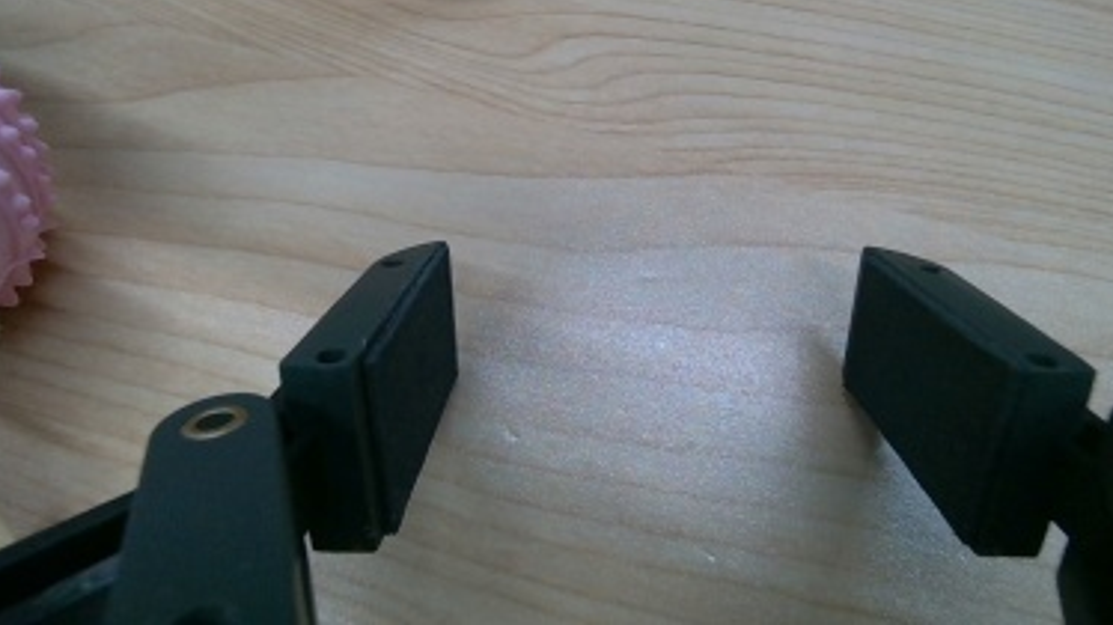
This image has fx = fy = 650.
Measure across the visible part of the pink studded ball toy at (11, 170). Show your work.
Physical size ≈ 3.4 cm
Edge pixels: (11, 90), (11, 305)
Apparent size = 305 - 90 = 215 px
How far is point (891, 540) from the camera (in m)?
0.09
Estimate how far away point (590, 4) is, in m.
0.15
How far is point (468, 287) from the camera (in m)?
0.11
